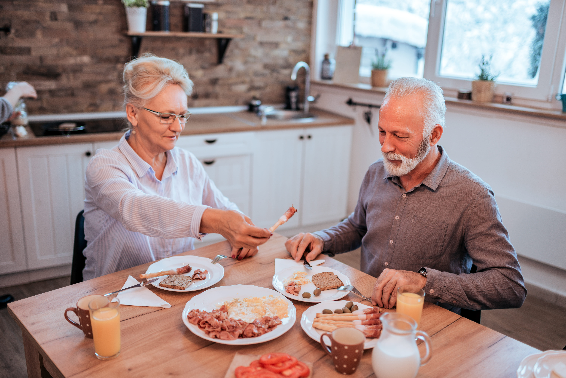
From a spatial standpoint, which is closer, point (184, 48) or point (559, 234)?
point (559, 234)

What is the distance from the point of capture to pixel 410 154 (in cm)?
161

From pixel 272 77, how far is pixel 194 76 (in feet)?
2.49

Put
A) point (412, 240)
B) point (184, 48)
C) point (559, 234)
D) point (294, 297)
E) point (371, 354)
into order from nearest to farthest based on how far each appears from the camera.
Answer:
point (371, 354), point (294, 297), point (412, 240), point (559, 234), point (184, 48)

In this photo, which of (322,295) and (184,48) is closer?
(322,295)

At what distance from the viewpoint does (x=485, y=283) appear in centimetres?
141

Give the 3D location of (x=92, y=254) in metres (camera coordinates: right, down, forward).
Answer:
(-0.73, 0.25, 1.75)

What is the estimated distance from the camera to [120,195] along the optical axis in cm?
154

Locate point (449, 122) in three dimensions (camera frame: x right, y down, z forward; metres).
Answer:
(1.16, -0.46, 3.19)

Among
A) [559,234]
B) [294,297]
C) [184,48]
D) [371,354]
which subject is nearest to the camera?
[371,354]

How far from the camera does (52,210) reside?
288 centimetres

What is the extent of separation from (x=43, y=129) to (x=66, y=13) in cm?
89

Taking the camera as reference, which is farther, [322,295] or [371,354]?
[322,295]

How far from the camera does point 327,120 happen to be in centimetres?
380

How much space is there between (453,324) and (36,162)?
8.33 ft

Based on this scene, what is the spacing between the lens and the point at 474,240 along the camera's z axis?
1.52 metres

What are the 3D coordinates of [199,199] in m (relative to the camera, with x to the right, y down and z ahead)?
(-0.36, 0.04, 1.99)

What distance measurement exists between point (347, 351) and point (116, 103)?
3.07 meters

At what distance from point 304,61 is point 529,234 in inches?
100

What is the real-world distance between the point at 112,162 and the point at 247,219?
60 cm

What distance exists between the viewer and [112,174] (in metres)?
1.65

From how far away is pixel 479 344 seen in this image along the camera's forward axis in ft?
3.89

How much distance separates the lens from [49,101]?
3305mm
